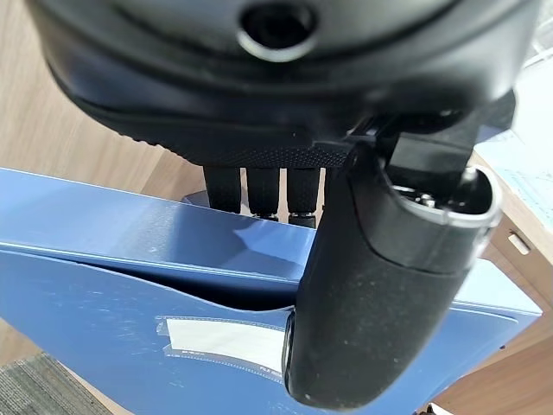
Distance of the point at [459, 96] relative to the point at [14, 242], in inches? Roughly 6.3 inches.
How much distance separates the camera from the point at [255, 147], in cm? Roughly 7.7 centimetres.
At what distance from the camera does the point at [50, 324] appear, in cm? Roughly 12.9 centimetres.
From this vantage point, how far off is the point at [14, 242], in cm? Roughly 10.6 centimetres.
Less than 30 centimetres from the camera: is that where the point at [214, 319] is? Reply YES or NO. YES.
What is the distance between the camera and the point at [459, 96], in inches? Roughly 2.0 inches.
